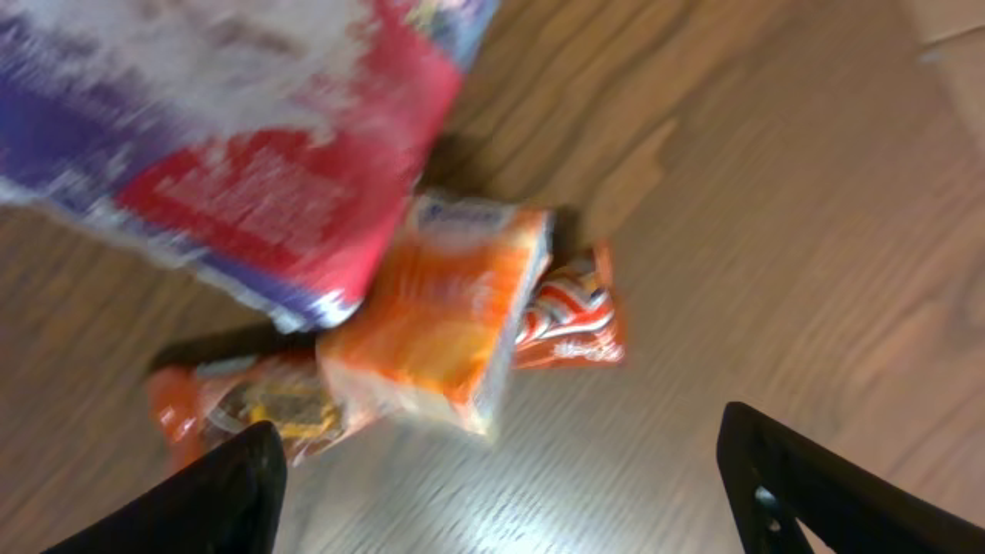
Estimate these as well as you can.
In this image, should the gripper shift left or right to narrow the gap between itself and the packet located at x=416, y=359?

left

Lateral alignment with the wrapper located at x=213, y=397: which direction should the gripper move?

left

